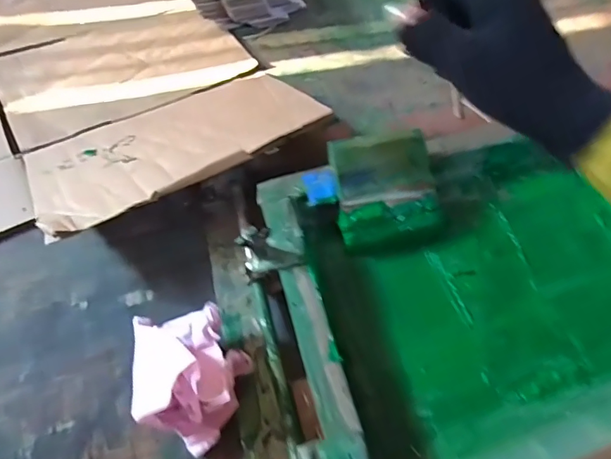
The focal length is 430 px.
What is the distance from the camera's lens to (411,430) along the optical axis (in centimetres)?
34.3

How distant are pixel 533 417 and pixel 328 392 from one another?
0.576ft

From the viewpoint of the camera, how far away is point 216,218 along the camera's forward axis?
0.484 metres

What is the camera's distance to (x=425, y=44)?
0.266 metres

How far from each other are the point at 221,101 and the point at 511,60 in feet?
1.251

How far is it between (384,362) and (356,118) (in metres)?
0.325

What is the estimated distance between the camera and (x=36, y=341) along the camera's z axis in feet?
1.423

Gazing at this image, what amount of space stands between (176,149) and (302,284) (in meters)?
0.213

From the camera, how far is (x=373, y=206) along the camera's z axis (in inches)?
16.73

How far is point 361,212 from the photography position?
0.424 meters

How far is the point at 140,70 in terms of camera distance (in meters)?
0.631

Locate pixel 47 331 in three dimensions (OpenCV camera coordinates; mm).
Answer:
(-230, 92, 438)

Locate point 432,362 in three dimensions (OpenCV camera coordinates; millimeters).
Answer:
(115, 118, 370)

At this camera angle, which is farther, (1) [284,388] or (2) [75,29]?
(2) [75,29]

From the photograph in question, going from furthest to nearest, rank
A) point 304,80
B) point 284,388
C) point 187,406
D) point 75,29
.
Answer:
point 75,29
point 304,80
point 284,388
point 187,406

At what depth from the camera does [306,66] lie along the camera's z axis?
0.633 meters

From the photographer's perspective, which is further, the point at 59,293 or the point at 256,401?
the point at 59,293

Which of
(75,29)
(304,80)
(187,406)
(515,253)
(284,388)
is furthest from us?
(75,29)

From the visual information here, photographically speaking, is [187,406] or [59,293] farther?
[59,293]

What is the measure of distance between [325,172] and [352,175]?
3.8cm

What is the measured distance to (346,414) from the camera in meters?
0.324

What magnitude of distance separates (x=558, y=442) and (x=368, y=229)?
9.70 inches

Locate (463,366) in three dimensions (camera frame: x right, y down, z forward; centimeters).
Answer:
(14.2, 12.2, 36.6)
